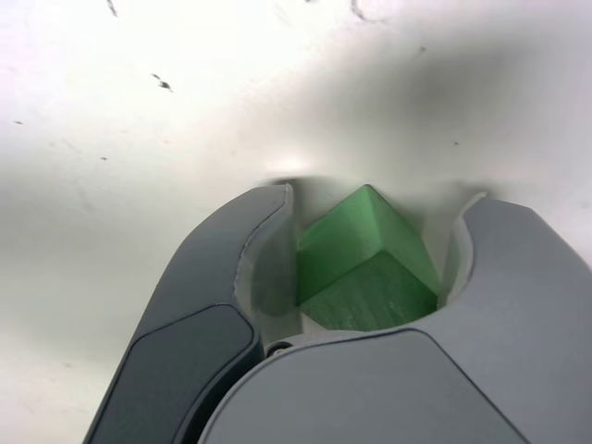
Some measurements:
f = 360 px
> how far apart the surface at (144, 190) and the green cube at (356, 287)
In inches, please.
Around 4.0 in.
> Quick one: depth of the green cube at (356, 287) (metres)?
Around 0.115 m.
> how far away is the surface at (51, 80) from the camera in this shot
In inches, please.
Around 5.3 in.
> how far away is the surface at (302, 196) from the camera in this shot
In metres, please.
Around 0.151 m.
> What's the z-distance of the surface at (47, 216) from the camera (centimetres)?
Around 17.1 cm.
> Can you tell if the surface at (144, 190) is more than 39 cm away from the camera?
Nope.
